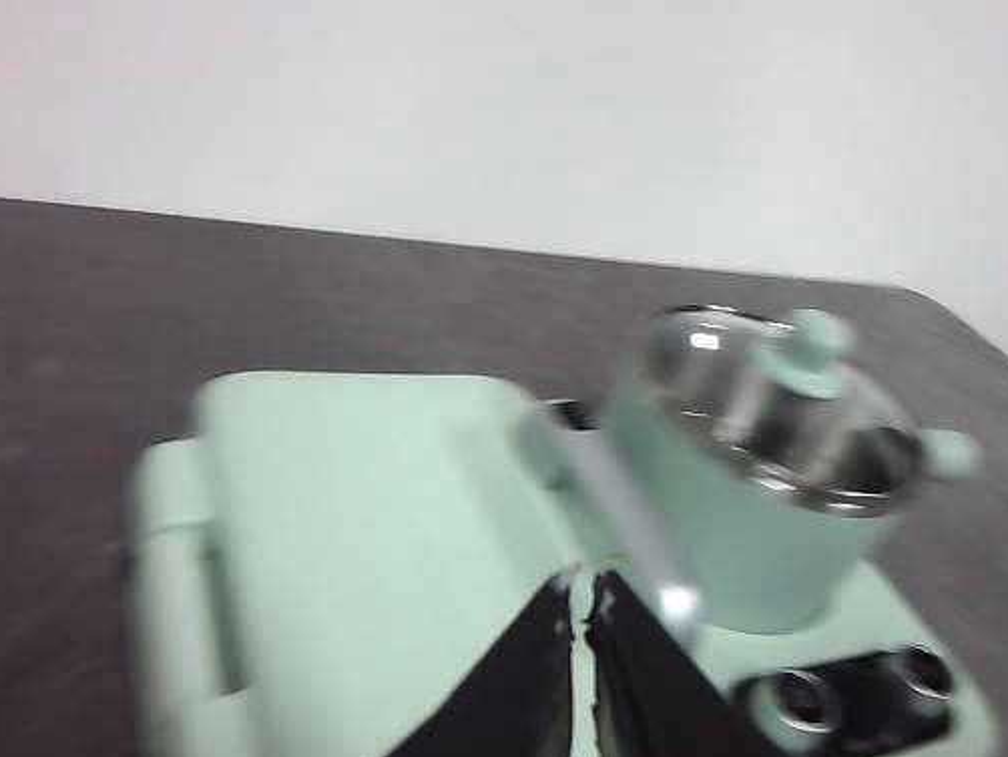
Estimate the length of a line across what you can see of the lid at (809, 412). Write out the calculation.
True span ≈ 15.1 cm
Edges: (677, 308), (911, 492)
Apparent span = √((911 − 677)² + (492 − 308)²) = 298 px
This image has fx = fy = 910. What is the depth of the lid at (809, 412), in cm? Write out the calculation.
Depth = focal length × true span / apparent span = 910 × 15.1 / 298 = 46.1 cm
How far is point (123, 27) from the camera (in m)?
0.597
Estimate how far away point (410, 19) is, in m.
0.675
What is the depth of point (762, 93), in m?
0.863
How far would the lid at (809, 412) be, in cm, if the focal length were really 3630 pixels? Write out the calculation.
Depth = focal length × true span / apparent span = 3630 × 15.1 / 298 = 183.9 cm
